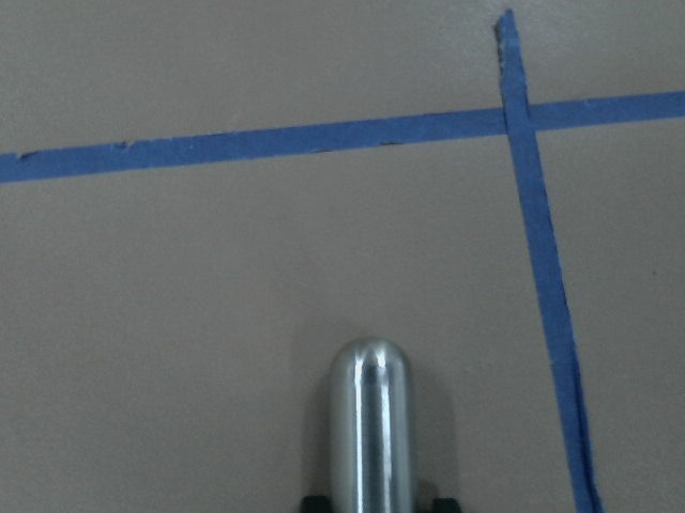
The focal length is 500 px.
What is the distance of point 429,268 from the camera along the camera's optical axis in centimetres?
16.1

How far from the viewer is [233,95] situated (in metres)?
0.165

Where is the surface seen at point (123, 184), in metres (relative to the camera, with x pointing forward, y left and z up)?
(0.159, 0.070, 0.024)

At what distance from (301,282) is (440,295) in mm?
45

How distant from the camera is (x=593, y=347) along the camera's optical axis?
162mm

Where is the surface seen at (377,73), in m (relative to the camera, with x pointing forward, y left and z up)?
(0.170, -0.012, 0.064)

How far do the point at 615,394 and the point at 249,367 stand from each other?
0.117m

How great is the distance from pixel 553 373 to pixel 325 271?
80 millimetres

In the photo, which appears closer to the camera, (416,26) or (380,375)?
(380,375)

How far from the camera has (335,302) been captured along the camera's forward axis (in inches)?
6.22

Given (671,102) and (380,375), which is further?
(671,102)

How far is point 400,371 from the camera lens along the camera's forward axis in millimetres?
148

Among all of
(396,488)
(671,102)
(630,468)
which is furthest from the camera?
(671,102)

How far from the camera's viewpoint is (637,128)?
17.5 cm

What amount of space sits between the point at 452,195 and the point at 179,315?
9.6cm

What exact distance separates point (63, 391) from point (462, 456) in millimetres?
122

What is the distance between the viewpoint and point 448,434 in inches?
6.09

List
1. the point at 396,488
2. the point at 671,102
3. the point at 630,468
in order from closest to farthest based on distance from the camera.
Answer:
1. the point at 396,488
2. the point at 630,468
3. the point at 671,102

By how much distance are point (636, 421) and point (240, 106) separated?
0.540 feet

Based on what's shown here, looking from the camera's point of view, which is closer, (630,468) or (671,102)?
(630,468)

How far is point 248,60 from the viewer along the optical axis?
167 millimetres

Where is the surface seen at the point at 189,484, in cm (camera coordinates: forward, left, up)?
(14.7, 4.5, -6.7)

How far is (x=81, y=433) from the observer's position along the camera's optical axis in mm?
146
